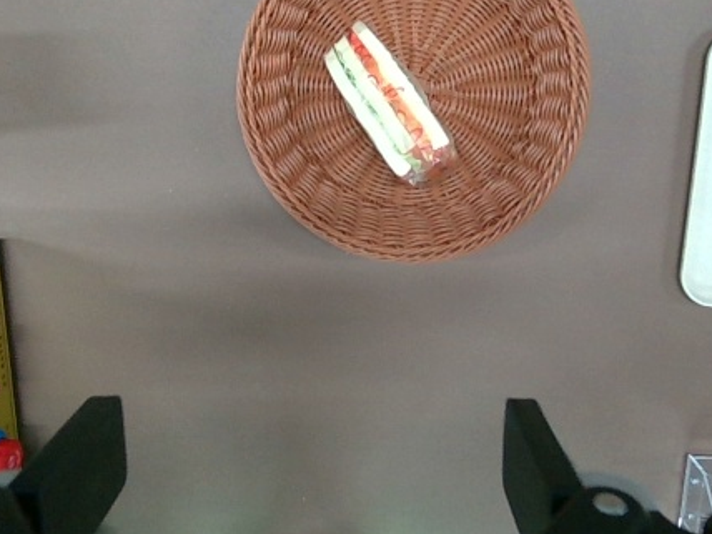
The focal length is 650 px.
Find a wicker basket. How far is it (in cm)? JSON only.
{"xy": [464, 2], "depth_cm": 55.7}
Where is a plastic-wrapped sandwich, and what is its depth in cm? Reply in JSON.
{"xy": [386, 102], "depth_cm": 50.1}
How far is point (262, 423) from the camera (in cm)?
66.8
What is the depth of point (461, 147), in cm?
58.5
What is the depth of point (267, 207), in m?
0.617
